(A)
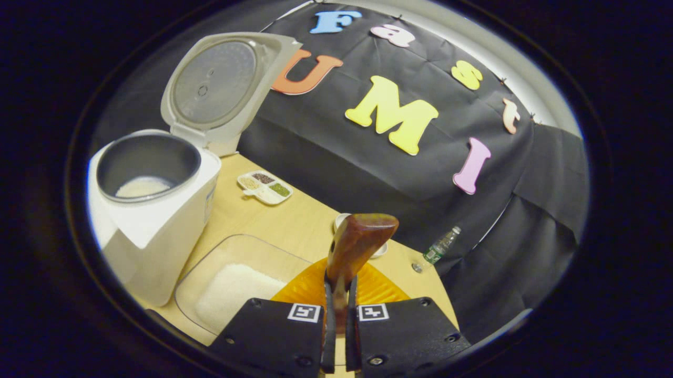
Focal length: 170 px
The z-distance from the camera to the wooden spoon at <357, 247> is 3.2 inches.
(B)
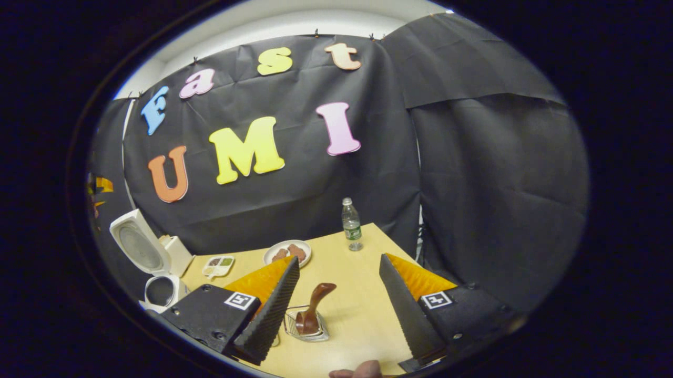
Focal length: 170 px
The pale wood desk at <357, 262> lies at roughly 20.5 inches from the camera.
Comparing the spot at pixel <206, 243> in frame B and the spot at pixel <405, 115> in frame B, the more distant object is the spot at pixel <405, 115> in frame B.
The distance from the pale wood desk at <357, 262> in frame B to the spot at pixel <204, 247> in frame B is 32.7 inches.
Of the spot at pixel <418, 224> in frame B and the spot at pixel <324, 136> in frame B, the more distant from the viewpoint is the spot at pixel <418, 224> in frame B.
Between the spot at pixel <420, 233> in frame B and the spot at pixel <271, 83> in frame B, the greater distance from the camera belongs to the spot at pixel <420, 233> in frame B.
